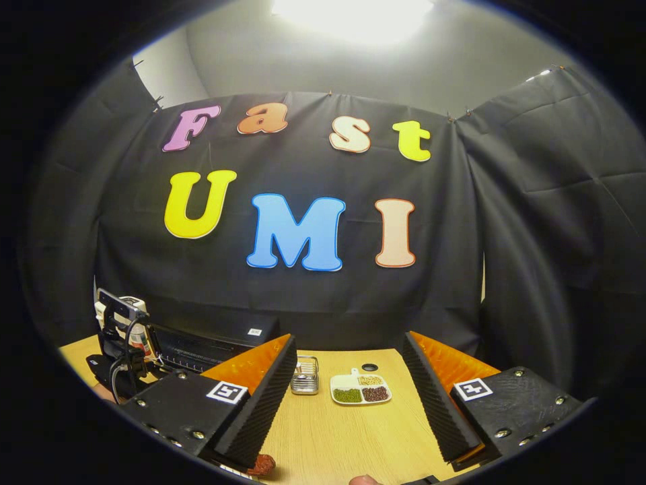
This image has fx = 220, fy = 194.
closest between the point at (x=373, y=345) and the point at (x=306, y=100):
The point at (x=373, y=345)
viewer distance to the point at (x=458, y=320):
672 millimetres
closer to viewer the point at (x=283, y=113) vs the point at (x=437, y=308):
The point at (x=437, y=308)
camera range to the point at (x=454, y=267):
710 millimetres
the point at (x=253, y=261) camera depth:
730 millimetres
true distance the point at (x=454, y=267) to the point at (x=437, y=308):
193 millimetres
